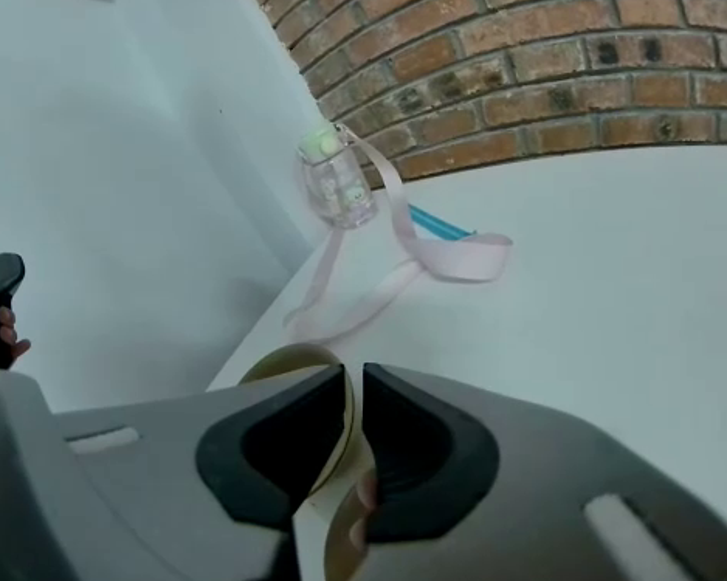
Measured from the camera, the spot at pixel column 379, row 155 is 364 mm away.
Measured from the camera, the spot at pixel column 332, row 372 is 102 mm away.
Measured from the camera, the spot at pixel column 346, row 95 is 350 mm away.
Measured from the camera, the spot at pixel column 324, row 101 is 375 mm away.
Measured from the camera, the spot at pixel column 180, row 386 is 427 mm away.
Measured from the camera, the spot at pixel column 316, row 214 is 440 mm away.
